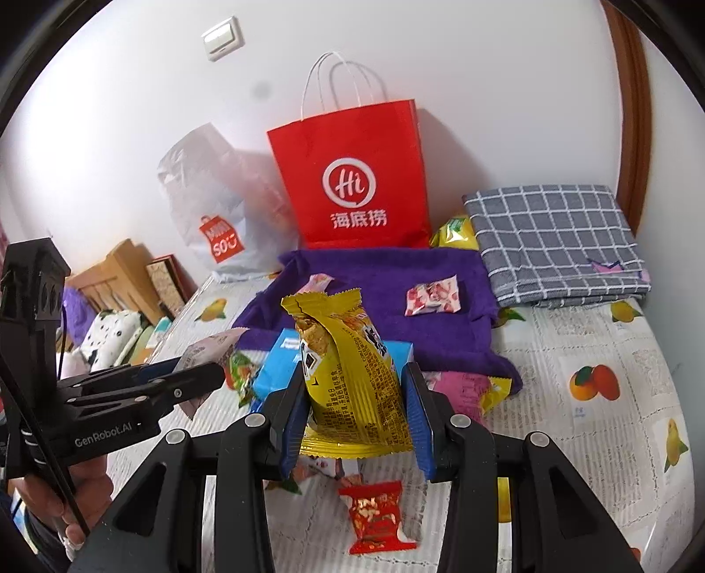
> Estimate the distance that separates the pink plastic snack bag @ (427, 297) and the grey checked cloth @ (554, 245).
242 millimetres
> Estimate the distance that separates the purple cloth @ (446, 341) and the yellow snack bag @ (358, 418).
246 millimetres
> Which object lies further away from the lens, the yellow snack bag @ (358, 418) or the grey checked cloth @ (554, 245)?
the grey checked cloth
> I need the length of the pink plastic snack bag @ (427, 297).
73 millimetres
